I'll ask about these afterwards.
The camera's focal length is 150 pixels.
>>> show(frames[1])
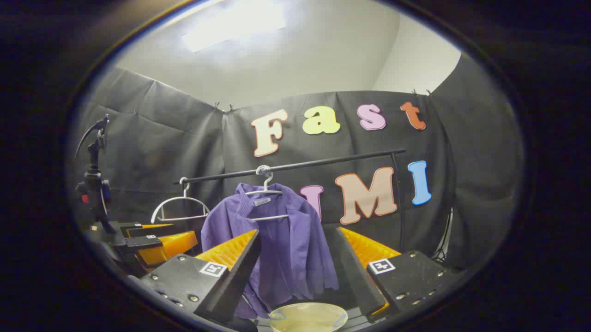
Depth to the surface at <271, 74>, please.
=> Maybe 1.634 m.
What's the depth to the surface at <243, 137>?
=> I'd say 0.935 m.
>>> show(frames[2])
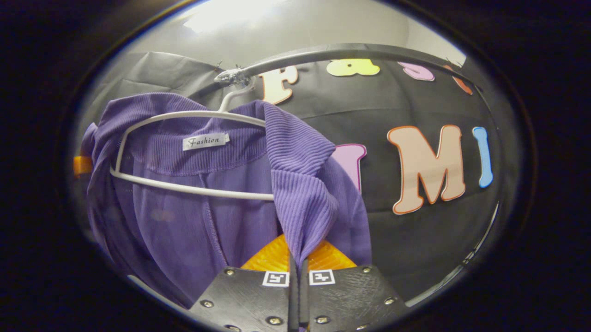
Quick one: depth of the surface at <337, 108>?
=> The depth is 0.453 m.
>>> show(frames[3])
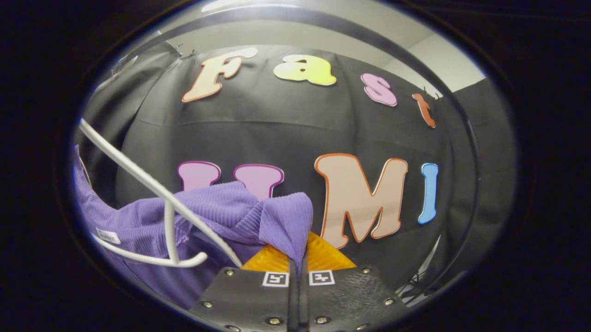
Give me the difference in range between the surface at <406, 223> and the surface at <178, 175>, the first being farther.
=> About 0.064 m.
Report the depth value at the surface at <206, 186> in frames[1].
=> Roughly 0.713 m.
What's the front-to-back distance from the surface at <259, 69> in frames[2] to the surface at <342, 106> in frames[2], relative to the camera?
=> That's about 0.305 m.
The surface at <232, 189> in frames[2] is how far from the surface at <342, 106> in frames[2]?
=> It comes to 0.464 m.
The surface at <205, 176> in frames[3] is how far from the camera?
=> Around 0.334 m.
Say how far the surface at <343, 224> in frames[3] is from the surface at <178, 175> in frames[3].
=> Close to 0.481 m.
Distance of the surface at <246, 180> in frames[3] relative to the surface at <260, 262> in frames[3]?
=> Approximately 0.276 m.
